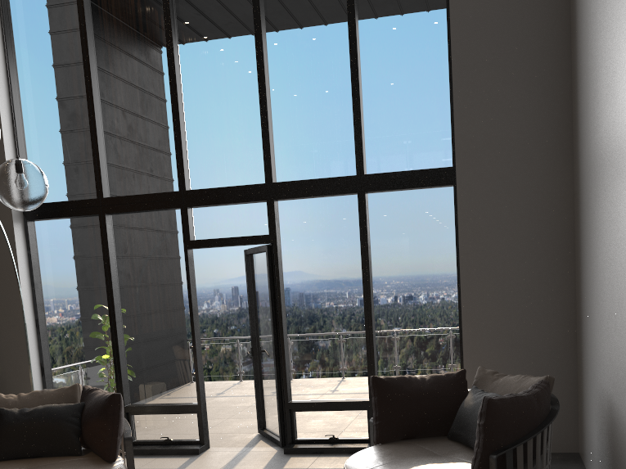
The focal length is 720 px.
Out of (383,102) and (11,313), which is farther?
(11,313)

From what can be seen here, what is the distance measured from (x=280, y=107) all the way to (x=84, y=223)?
2277 mm

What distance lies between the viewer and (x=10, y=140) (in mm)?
7425

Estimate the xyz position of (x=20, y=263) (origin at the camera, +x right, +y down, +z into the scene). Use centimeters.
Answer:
(-287, 31, 730)

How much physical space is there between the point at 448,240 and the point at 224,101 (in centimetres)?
246

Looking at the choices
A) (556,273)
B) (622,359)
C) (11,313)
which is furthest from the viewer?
(11,313)

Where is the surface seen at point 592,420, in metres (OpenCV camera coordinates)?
(2.02, 1.32, 4.94)

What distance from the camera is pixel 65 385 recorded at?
24.3ft

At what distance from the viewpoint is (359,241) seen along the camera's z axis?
21.9 ft

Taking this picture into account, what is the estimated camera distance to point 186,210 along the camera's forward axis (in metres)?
7.01

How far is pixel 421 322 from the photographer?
21.3 feet

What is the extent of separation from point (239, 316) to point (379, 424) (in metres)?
20.4

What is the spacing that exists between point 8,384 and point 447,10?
5.46 metres

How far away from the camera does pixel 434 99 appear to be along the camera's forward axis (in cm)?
657

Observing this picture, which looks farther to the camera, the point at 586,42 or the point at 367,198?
the point at 367,198

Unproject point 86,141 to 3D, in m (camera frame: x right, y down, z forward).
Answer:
(-2.20, -0.88, 7.41)

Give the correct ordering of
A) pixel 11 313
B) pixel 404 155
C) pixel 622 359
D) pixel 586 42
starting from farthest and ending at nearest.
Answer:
pixel 11 313 → pixel 404 155 → pixel 586 42 → pixel 622 359

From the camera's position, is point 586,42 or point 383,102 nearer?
point 586,42

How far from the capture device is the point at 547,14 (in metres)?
6.10

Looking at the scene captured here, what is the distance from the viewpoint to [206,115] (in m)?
7.10

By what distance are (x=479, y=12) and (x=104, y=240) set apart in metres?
4.00

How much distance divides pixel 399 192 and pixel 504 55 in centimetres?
141

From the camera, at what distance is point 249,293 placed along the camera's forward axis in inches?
298
